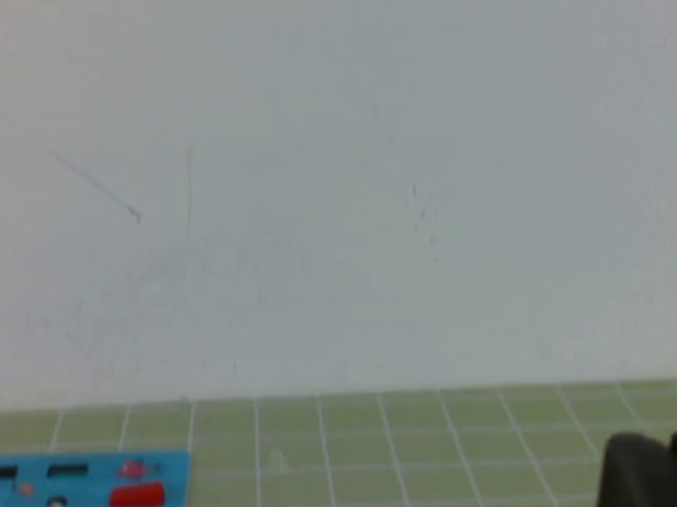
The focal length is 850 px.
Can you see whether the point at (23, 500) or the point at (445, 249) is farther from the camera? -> The point at (445, 249)
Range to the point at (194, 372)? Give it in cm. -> ~64.5 centimeters
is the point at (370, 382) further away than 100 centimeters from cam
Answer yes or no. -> No
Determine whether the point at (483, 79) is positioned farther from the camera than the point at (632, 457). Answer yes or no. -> Yes
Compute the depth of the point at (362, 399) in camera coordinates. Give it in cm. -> ~65.8 centimeters
